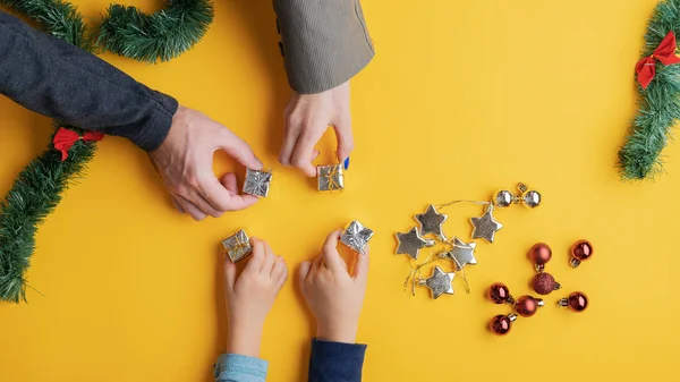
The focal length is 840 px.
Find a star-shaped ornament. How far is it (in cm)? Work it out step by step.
Pixel: (411, 243)
Edge pixels: (399, 244), (433, 243)
Size in pixels = √((433 - 399)² + (244 - 243)²) = 34 px
Physical size ≈ 4.0 cm
Distance = focal length × physical size / size in pixels = 840 × 4.0 / 34 = 98.8 cm
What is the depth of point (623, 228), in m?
1.001
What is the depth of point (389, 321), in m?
0.994
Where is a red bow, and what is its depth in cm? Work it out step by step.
Pixel: (71, 138)
Edge pixels: (53, 143), (103, 134)
Size in pixels = √((103 - 53)² + (143 - 134)²) = 51 px
Physical size ≈ 5.6 cm
Distance = focal length × physical size / size in pixels = 840 × 5.6 / 51 = 92.2 cm
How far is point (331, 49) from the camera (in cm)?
85.0
